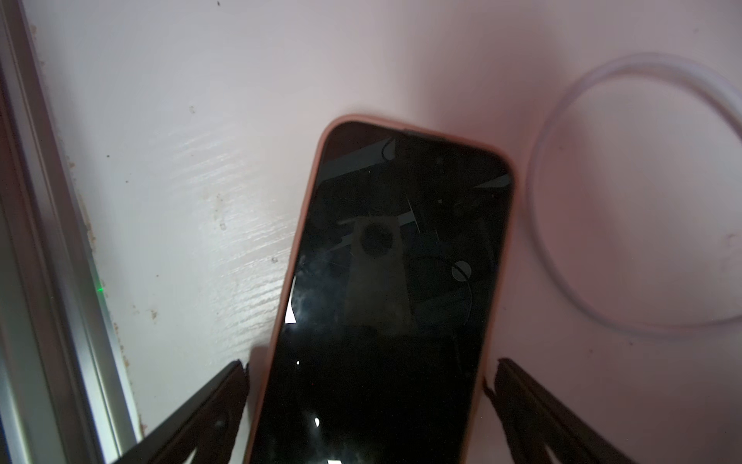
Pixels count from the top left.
Q: I want to know the distance between the gripper fingertips and the phone at [372, 385].
A: about 0.6 cm
